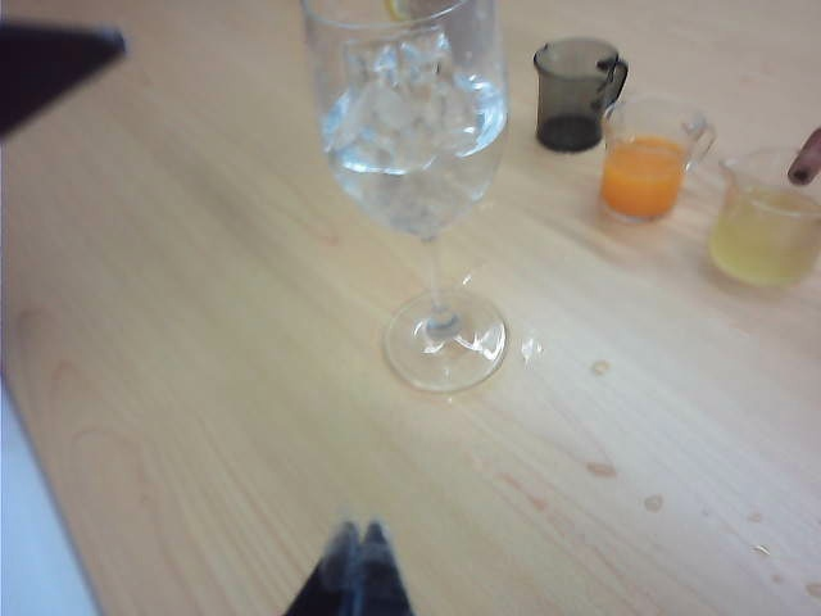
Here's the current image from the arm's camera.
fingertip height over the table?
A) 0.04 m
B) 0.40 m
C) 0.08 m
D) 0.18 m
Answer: D
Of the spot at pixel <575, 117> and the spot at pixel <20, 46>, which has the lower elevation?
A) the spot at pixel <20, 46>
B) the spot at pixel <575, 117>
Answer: B
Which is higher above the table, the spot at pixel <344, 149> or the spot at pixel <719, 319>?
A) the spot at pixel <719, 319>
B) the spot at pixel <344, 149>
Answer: B
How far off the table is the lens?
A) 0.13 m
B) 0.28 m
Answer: B
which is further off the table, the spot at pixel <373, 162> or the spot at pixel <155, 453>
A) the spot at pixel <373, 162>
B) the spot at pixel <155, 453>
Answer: A
